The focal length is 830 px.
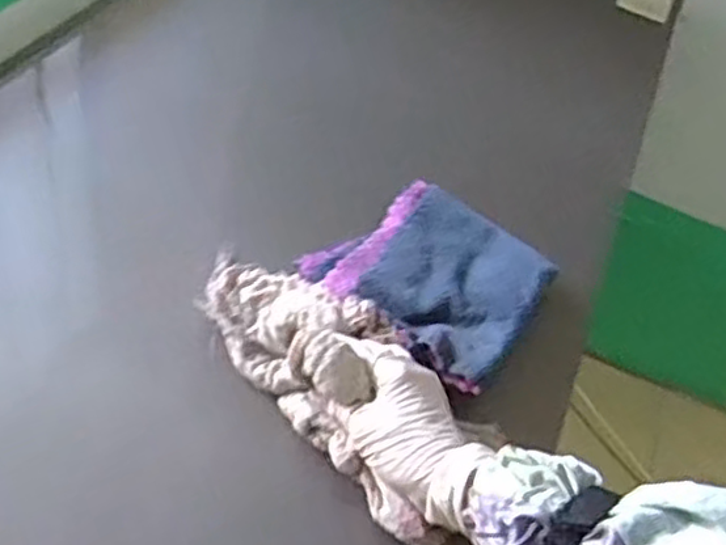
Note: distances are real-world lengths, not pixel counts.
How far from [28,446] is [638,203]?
1.158m

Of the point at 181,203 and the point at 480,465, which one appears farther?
the point at 181,203

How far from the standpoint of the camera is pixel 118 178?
55.90 inches

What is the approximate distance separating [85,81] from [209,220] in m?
0.296

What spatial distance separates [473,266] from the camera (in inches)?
27.64

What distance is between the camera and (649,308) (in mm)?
1705

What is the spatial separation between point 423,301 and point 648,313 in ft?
3.895

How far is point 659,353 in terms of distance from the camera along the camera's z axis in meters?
1.751

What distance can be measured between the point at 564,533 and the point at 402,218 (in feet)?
1.083

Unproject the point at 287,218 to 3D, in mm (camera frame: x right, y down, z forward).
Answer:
(-121, -95, 1406)

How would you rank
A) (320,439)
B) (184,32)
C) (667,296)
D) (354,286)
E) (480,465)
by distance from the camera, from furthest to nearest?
(667,296) > (184,32) > (354,286) > (320,439) > (480,465)

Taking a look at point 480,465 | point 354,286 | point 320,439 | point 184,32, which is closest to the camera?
point 480,465

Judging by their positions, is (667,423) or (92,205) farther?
(667,423)

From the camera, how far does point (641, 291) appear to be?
1.699 meters

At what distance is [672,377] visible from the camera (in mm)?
1767

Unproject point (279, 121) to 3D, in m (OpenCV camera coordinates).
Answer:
(-0.131, -0.250, 1.358)

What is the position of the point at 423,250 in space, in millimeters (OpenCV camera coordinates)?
(52, -19, 689)

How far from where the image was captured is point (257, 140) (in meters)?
1.376

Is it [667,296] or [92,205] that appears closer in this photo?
[92,205]

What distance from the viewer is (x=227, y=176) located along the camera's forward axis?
54.97 inches

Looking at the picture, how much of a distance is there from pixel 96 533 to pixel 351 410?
0.878m

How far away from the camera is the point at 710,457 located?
1721mm

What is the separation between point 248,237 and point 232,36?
0.334m
